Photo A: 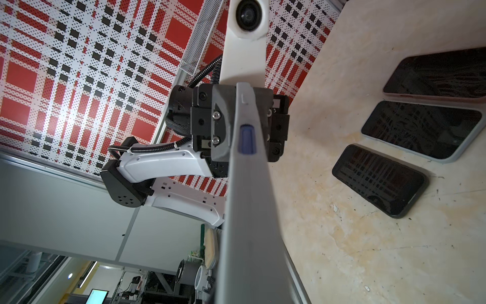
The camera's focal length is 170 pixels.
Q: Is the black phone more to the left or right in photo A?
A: right
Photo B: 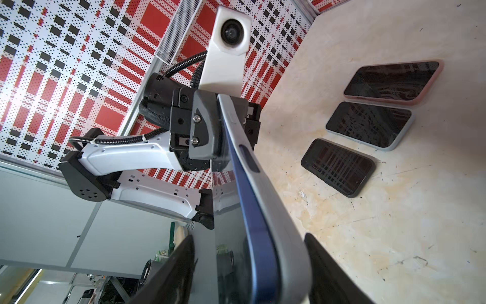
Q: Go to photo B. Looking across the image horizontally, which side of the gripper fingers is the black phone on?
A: right
